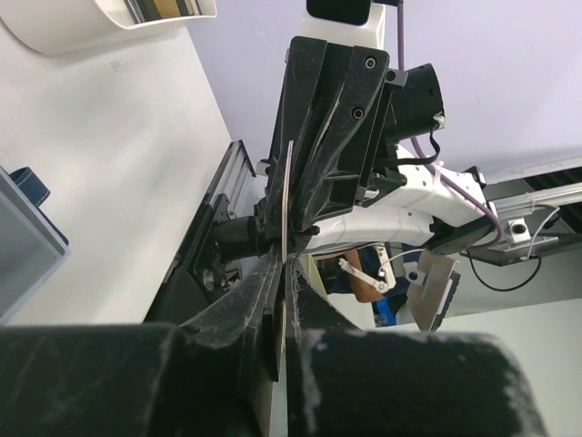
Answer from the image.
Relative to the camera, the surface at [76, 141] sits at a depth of 30.6 cm.
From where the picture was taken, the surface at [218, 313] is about 8.4 cm away.
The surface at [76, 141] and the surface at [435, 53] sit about 67.7 cm from each other.
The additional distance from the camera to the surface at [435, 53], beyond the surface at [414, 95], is 42.5 cm.
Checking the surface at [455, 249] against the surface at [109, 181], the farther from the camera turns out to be the surface at [455, 249].
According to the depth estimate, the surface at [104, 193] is 32.6 cm from the camera.
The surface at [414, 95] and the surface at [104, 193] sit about 28.5 cm from each other.
